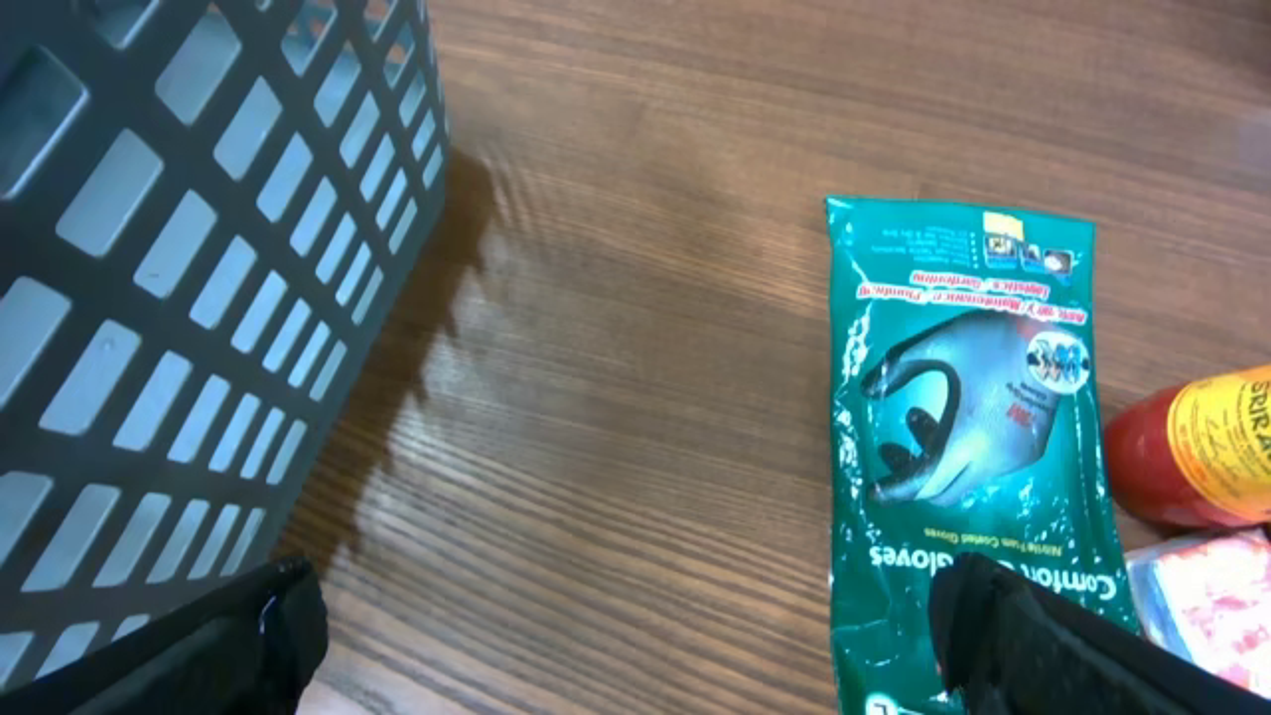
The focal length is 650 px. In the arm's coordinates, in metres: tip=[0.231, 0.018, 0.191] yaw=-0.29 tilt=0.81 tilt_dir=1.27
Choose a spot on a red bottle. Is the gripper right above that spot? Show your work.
Red bottle: at (1188, 439)
Spot straight below the gripper: (628, 593)
Error right in the picture ≈ 0.230 m
Error up in the picture ≈ 0.059 m
Picture right, in the arm's axes = (cos(yaw), sin(yaw)) = (cos(-0.29), sin(-0.29)) = (0.958, -0.286)
Picture up, in the arm's axes = (-sin(yaw), cos(yaw)) = (0.286, 0.958)
Move = error right * picture right + error up * picture up = 0.230 * (0.958, -0.286) + 0.059 * (0.286, 0.958) = (0.237, -0.009) m
New position = tip + move = (0.231, 0.018) + (0.237, -0.009) = (0.468, 0.009) m
Distance to move = sqrt(0.237^2 + (-0.009)^2) = 0.237 m
Lined up (within 0.02 m)? 0.237 >= 0.02, so no
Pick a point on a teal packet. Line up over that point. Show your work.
Teal packet: at (964, 404)
Spot straight below the gripper: (628, 593)
Error right in the picture ≈ 0.156 m
Error up in the picture ≈ 0.084 m
Picture right, in the arm's axes = (cos(yaw), sin(yaw)) = (cos(-0.29), sin(-0.29)) = (0.958, -0.286)
Picture up, in the arm's axes = (-sin(yaw), cos(yaw)) = (0.286, 0.958)
Move = error right * picture right + error up * picture up = 0.156 * (0.958, -0.286) + 0.084 * (0.286, 0.958) = (0.173, 0.036) m
New position = tip + move = (0.231, 0.018) + (0.173, 0.036) = (0.404, 0.054) m
Distance to move = sqrt(0.173^2 + 0.036^2) = 0.177 m
Lined up to begin with (within 0.02 m)? 0.177 >= 0.02, so no
